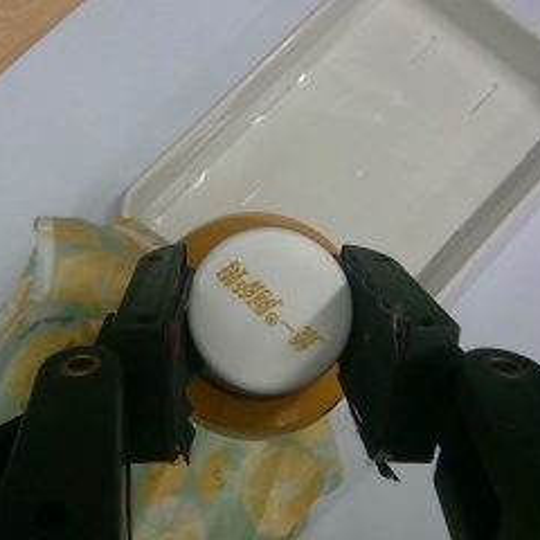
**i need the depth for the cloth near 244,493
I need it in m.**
Looks like 0.287 metres.

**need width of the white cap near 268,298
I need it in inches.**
About 1.2 inches, judging by the image.

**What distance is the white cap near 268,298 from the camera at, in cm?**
Roughly 9.6 centimetres.

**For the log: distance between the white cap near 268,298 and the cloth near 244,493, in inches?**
I'd say 9.0 inches.

